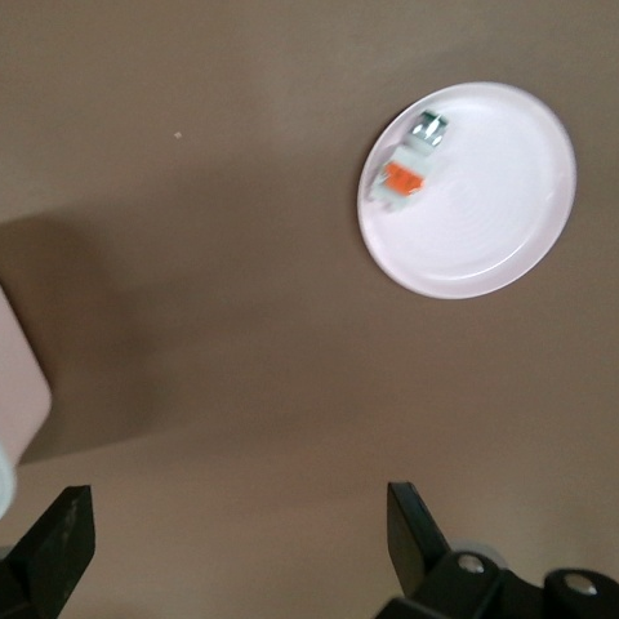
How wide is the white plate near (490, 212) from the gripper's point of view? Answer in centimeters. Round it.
Approximately 19 centimeters.

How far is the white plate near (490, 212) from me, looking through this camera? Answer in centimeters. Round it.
The depth is 45 centimeters.

